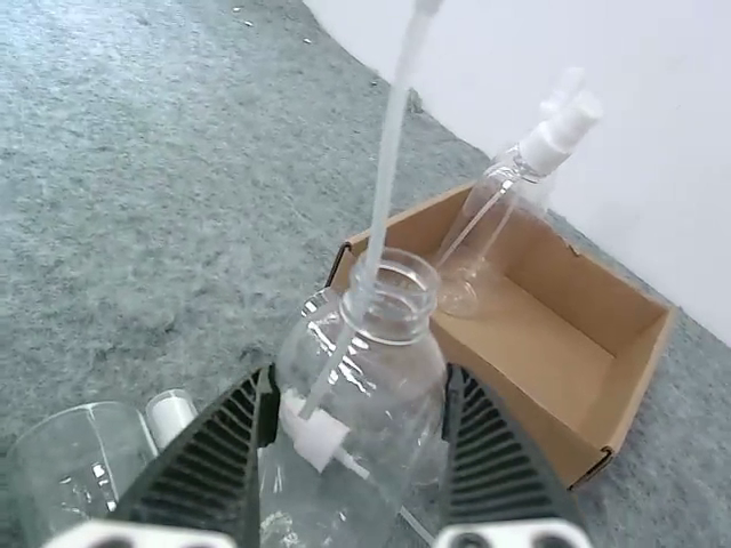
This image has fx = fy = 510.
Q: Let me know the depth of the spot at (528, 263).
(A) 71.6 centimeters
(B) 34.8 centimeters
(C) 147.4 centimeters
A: (B)
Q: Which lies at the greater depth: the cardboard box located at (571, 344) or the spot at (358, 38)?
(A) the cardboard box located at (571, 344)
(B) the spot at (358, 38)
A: (B)
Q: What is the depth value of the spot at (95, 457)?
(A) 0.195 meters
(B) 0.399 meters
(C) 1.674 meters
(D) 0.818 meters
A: (A)
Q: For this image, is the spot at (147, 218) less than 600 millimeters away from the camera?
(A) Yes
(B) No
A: (A)
